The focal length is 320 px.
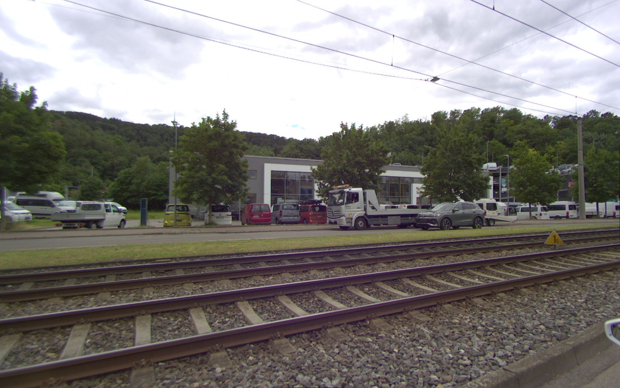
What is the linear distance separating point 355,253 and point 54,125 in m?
21.4

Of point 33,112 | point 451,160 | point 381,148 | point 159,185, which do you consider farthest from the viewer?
point 159,185

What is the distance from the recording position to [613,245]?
10800mm

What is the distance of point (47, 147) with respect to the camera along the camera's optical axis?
776 inches

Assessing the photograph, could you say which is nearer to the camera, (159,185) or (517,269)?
(517,269)

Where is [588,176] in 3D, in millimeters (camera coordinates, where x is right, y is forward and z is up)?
(34856, 40198, 2391)

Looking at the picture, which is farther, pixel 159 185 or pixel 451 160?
pixel 159 185

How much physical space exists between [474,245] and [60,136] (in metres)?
23.7

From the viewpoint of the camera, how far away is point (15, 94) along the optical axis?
16726mm

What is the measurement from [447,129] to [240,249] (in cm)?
2840

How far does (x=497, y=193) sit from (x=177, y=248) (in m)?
66.0

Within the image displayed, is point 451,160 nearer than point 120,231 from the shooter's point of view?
No

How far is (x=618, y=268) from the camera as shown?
7.25 m

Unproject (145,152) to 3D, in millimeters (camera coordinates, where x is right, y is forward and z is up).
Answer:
(-40540, 77398, 10319)

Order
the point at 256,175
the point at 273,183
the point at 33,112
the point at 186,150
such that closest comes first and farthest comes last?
1. the point at 33,112
2. the point at 186,150
3. the point at 256,175
4. the point at 273,183

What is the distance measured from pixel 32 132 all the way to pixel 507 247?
22.5 meters

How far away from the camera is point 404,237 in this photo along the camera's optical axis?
38.6 ft

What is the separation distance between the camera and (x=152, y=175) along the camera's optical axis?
7494 centimetres

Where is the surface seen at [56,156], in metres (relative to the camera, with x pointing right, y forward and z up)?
(-15.88, 19.75, 2.41)

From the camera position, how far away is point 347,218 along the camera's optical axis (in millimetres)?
19528

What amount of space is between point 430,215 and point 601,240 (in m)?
8.07

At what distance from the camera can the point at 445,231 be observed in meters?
13.5

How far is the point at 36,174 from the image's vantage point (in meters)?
19.1
